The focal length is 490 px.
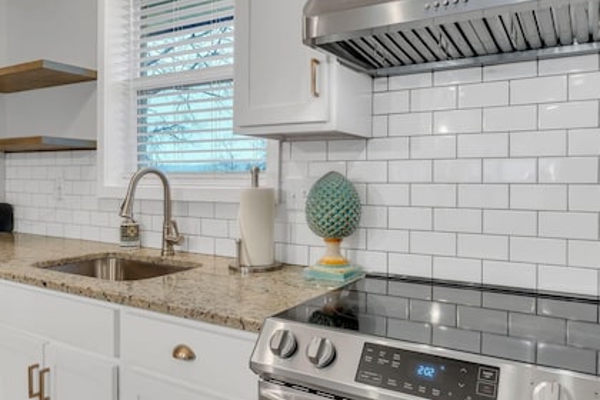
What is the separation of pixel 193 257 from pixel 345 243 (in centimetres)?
72

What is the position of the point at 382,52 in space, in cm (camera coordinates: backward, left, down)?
(-148, -25, -45)

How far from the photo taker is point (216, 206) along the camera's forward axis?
2192 mm

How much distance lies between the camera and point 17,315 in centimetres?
184

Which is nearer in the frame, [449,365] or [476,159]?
[449,365]

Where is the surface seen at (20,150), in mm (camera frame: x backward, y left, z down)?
(-2930, 1645, -294)

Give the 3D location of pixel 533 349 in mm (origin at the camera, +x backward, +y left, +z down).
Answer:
(-1008, -474, 302)

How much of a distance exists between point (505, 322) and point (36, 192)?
2.74 m

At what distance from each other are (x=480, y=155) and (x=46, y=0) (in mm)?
2642

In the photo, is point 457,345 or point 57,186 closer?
point 457,345

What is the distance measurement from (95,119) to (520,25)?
7.12 ft

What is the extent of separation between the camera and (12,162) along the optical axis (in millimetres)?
3107

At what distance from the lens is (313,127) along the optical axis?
155 cm

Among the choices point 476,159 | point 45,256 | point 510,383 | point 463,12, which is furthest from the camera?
point 45,256

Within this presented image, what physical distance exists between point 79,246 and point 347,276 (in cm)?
153

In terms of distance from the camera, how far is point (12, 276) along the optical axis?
182 cm

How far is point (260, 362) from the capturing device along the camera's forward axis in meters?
1.16

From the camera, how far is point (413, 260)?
1.68 m

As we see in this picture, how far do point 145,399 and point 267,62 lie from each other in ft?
3.62

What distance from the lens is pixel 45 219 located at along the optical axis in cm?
291

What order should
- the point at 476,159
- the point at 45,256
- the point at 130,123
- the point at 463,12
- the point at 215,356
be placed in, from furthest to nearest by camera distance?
the point at 130,123, the point at 45,256, the point at 476,159, the point at 215,356, the point at 463,12

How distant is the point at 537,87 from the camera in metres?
1.46

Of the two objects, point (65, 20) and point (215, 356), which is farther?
point (65, 20)
